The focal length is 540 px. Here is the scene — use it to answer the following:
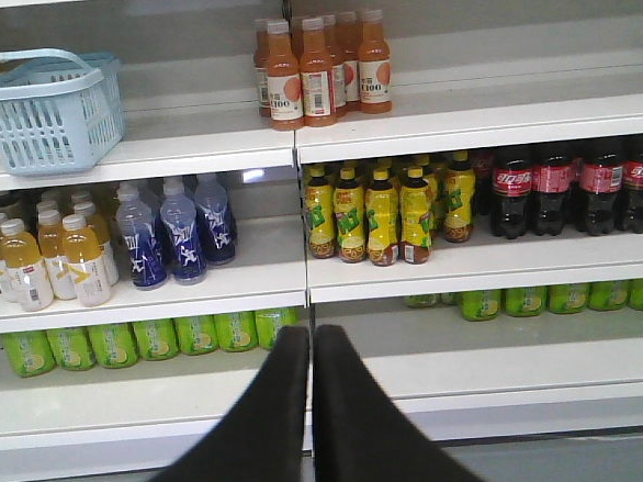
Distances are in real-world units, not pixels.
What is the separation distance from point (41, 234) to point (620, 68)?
4.269ft

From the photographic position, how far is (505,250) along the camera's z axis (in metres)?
1.161

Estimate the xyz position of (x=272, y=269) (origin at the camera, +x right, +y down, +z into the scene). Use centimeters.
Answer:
(-10.7, 6.3, 117.7)

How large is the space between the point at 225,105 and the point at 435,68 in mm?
491

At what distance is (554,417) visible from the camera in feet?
3.946

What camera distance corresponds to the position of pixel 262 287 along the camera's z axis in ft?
3.665

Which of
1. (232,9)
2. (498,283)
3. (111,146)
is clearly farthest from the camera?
(232,9)

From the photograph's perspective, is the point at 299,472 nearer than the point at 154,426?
Yes

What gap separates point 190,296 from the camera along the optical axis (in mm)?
1102

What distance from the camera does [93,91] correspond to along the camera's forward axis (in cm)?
92.3

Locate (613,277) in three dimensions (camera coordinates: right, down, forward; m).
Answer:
(0.579, 0.072, 1.097)

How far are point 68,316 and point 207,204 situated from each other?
35.4cm

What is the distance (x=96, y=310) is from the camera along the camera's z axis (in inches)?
42.64

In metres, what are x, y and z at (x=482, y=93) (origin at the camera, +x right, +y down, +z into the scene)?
(0.351, -0.322, 1.193)

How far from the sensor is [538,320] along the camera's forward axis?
53.09 inches

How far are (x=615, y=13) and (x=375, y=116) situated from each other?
598mm

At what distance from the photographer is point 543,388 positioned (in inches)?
45.45

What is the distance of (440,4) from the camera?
1.185 meters

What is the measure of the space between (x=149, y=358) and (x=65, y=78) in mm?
670

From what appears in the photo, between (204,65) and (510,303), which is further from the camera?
(510,303)

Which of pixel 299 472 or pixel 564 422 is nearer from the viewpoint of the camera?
pixel 299 472

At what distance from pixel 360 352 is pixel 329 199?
0.391 metres

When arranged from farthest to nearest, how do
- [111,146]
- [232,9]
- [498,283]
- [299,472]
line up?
[232,9]
[498,283]
[111,146]
[299,472]
